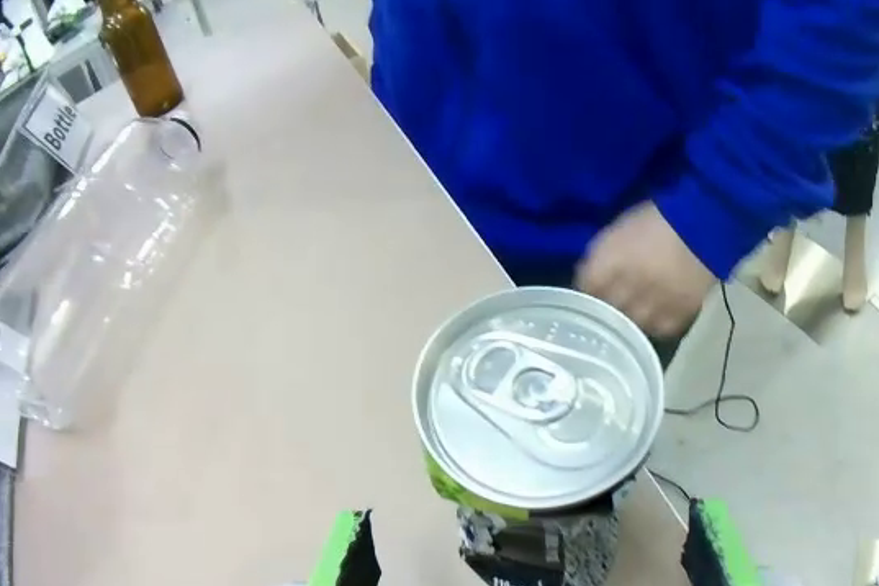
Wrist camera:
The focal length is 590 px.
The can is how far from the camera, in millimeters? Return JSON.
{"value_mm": 121}

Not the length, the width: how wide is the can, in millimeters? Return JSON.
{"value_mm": 46}

